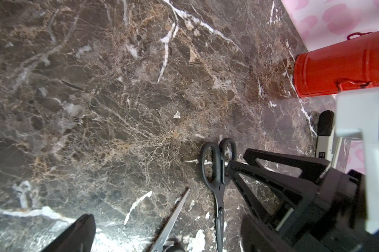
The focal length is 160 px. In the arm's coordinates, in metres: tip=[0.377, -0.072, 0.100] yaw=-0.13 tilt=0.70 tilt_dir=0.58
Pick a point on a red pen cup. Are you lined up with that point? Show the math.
Red pen cup: at (339, 67)
Where the gripper would land if lowered straight down: (122, 182)
Offset right in the picture ≈ 0.357 m
Offset up in the picture ≈ 0.151 m
Picture right, in the arm's axes = (cos(yaw), sin(yaw)) = (cos(-0.13), sin(-0.13)) = (0.992, -0.130)
Picture up, in the arm's axes = (-sin(yaw), cos(yaw)) = (0.130, 0.992)
Move = offset right * picture right + offset up * picture up = 0.357 * (0.992, -0.130) + 0.151 * (0.130, 0.992) = (0.374, 0.103) m
New position = tip + move = (0.377, -0.072) + (0.374, 0.103) = (0.751, 0.031) m
Length of the move = sqrt(0.374^2 + 0.103^2) = 0.388 m
Lined up (within 0.02 m)? 0.388 >= 0.02, so no
